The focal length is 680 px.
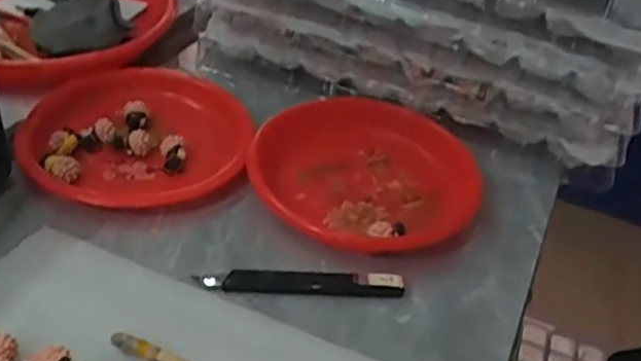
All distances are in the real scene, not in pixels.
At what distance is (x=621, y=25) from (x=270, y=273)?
0.319 metres

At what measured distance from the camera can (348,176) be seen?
1.835ft

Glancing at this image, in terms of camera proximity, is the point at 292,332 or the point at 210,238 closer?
the point at 292,332

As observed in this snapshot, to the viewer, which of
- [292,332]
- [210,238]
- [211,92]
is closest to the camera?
[292,332]

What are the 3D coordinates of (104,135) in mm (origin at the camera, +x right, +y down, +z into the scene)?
(-176, -37, 553)

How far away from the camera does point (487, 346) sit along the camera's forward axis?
45.4 centimetres

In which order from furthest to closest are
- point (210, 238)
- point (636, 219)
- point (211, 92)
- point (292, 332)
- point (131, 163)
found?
point (636, 219) > point (211, 92) > point (131, 163) > point (210, 238) > point (292, 332)

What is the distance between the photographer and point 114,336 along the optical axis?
0.405m

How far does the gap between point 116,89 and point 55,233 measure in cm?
18.4

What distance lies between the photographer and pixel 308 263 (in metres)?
0.480

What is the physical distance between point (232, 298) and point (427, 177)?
0.659 feet

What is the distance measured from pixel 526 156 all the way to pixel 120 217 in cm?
34.9

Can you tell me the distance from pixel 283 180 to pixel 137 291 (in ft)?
0.495

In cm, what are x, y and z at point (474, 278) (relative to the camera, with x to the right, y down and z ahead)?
(11.0, 7.0, 49.3)

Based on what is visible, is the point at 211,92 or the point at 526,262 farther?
the point at 211,92

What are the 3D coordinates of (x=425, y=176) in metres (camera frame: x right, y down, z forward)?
(0.086, -0.003, 0.563)

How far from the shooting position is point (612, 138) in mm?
573

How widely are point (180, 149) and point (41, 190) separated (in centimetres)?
10.9

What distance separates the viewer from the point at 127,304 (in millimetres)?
430

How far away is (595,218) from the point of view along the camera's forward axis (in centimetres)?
183.0

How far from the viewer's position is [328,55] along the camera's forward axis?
25.03 inches

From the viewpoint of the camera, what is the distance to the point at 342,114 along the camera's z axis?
0.606 meters

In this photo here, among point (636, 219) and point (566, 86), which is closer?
point (566, 86)
